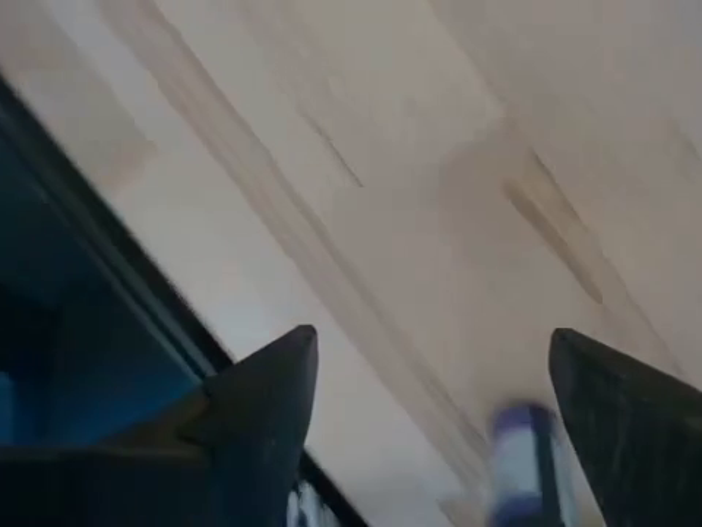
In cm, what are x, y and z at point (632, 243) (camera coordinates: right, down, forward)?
(10.4, -0.7, 16.5)

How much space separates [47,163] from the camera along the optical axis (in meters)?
0.247

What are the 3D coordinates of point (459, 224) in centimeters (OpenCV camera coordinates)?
(4.4, -1.5, 18.6)

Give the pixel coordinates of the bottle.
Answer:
(518, 457)

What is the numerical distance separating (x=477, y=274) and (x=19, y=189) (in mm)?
230

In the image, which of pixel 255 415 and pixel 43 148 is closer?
pixel 255 415

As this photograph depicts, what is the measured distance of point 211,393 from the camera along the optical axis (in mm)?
68

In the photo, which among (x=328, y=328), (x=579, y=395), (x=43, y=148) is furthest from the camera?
(x=43, y=148)

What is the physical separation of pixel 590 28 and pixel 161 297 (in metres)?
0.222

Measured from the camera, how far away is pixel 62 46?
23.2 centimetres

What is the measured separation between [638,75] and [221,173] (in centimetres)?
17.0

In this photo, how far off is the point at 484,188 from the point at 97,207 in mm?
190

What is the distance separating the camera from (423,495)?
0.230 meters

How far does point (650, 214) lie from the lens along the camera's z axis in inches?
6.30

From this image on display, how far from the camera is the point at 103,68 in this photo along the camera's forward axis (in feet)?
0.745

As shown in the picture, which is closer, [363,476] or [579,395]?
[579,395]

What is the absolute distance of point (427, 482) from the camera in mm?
227

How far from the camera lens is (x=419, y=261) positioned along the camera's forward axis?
0.196m
